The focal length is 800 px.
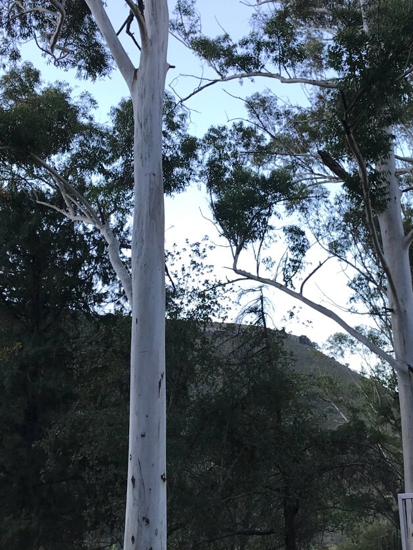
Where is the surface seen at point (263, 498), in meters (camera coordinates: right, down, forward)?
(1.07, 4.13, 14.92)

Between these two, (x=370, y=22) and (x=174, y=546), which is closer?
(x=370, y=22)

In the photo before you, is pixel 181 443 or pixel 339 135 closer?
pixel 339 135

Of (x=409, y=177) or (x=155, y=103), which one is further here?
(x=409, y=177)

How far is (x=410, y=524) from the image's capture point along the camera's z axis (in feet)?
21.3

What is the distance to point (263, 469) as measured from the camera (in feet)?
48.5

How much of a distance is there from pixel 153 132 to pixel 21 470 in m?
7.59

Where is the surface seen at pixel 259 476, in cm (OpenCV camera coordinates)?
(97, 367, 1470)

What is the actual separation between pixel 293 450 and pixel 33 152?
7467mm

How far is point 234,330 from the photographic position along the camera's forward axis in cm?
1612

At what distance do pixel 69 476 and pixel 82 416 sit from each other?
1.52 meters

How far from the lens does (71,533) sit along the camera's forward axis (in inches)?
587

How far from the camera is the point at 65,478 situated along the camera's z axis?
1467 cm

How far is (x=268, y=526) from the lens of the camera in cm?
1574

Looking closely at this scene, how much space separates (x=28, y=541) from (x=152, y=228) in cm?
722

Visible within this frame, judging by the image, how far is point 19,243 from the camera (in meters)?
15.8

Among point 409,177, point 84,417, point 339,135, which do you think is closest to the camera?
point 339,135

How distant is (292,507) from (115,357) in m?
4.43

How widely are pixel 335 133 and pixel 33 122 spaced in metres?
7.13

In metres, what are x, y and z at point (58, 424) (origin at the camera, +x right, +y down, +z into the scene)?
(-2.60, 2.62, 14.20)

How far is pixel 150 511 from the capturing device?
8.82 m

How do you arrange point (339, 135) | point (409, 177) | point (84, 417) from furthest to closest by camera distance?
point (409, 177)
point (84, 417)
point (339, 135)

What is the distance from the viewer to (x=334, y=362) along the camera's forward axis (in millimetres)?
29039
